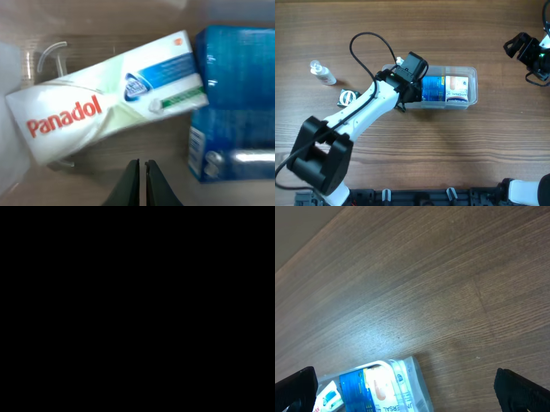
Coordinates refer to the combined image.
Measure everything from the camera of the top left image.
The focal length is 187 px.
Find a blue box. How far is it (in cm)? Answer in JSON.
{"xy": [253, 103], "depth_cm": 12.9}
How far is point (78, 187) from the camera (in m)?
0.164
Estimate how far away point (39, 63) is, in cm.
14.7
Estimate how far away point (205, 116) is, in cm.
13.2
